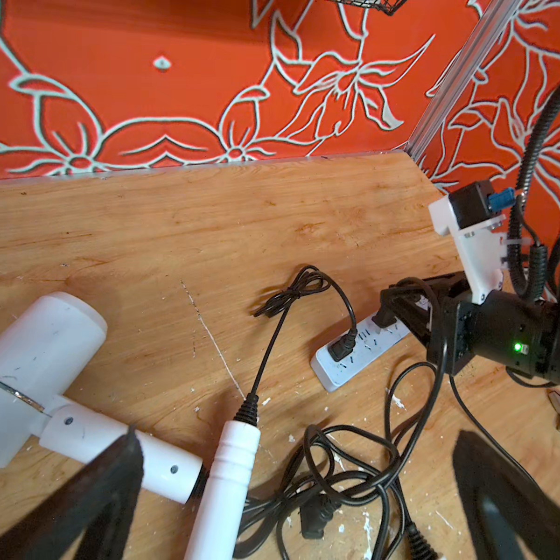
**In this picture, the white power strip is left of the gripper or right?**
right

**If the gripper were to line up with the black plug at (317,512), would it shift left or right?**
right

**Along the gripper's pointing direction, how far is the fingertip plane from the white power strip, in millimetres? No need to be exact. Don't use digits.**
two hundred forty-nine millimetres

